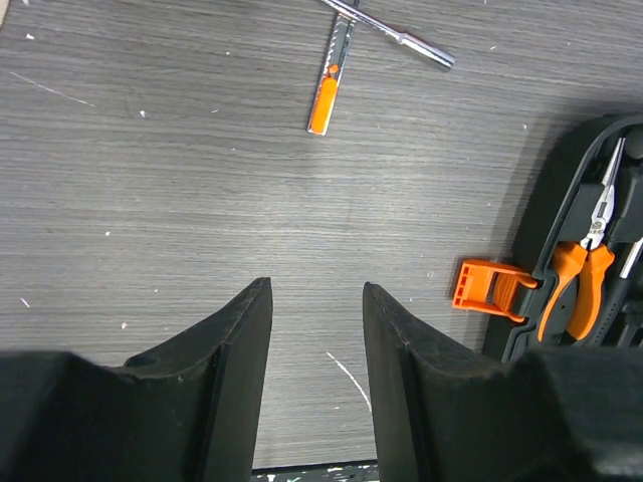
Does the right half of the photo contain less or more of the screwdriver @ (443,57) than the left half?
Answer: More
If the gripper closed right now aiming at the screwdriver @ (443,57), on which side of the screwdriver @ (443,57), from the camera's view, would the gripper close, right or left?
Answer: Left
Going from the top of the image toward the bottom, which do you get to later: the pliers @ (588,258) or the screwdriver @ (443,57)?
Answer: The pliers
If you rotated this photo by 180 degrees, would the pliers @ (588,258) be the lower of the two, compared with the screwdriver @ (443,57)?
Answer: No
